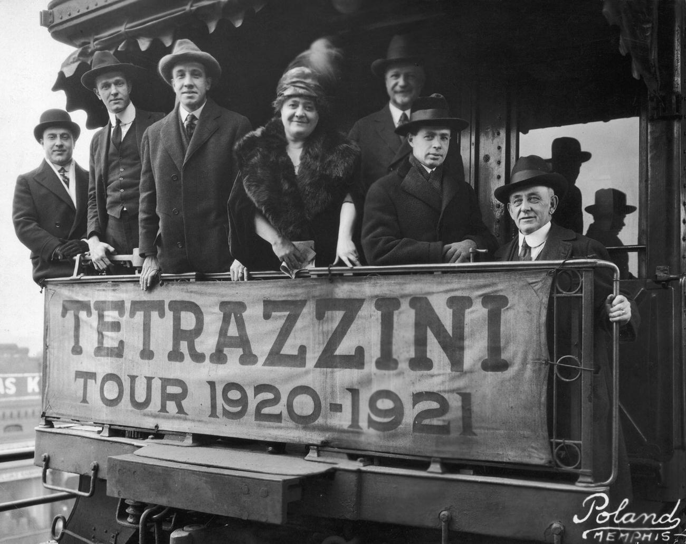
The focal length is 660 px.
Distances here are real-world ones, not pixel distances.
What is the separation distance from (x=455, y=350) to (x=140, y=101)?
390 centimetres

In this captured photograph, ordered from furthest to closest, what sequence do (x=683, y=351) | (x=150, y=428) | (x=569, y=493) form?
(x=150, y=428), (x=683, y=351), (x=569, y=493)

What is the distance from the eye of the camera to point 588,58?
15.0ft

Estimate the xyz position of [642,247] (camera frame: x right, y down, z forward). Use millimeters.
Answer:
(1962, -157, 4305)

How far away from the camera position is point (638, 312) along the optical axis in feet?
13.1

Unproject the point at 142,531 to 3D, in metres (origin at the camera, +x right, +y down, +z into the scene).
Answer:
(-1.35, 1.73, 4.40)

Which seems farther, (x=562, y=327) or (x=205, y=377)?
(x=205, y=377)

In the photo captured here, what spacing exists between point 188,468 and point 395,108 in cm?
283

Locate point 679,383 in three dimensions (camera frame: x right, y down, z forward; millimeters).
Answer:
(2090, 692, 4074)

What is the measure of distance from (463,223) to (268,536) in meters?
2.47

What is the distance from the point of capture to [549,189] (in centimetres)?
428

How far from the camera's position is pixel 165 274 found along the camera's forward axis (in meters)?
5.34

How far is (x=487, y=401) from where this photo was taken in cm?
364

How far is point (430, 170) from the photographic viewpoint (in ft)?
14.9

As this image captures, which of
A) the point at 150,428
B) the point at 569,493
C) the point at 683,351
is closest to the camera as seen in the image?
the point at 569,493

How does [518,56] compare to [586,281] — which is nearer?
[586,281]

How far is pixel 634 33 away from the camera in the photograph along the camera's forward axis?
3.49 metres

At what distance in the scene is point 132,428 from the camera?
17.0ft

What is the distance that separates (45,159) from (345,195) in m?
3.58

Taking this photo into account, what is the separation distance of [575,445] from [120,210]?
4386 mm

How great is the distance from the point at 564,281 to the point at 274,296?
1911mm

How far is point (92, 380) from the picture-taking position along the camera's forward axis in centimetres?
549
